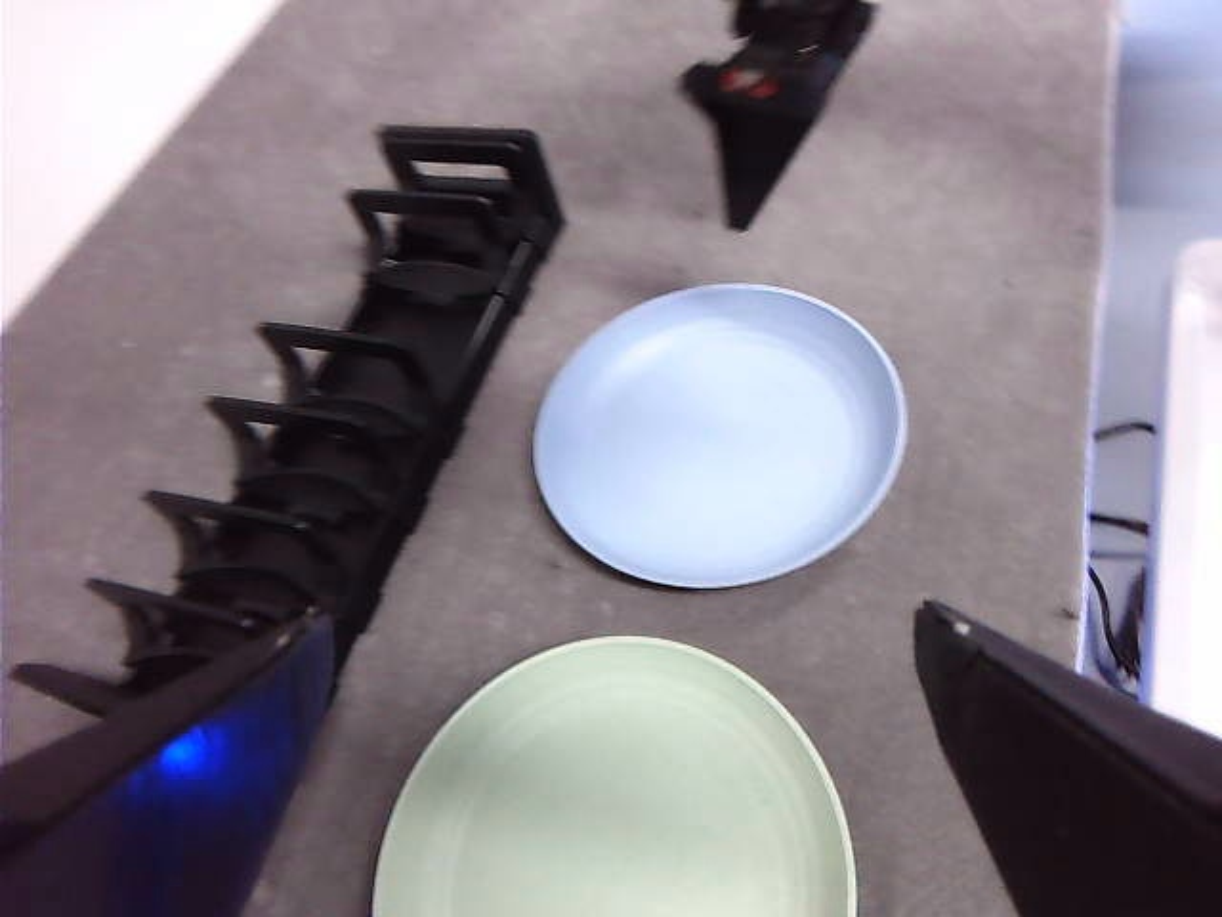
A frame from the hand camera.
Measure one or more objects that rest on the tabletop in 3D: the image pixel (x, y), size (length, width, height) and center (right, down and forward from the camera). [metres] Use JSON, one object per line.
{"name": "light blue plate", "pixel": [713, 436], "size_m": [0.190, 0.189, 0.017], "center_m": [0.058, -0.016, 0.482]}

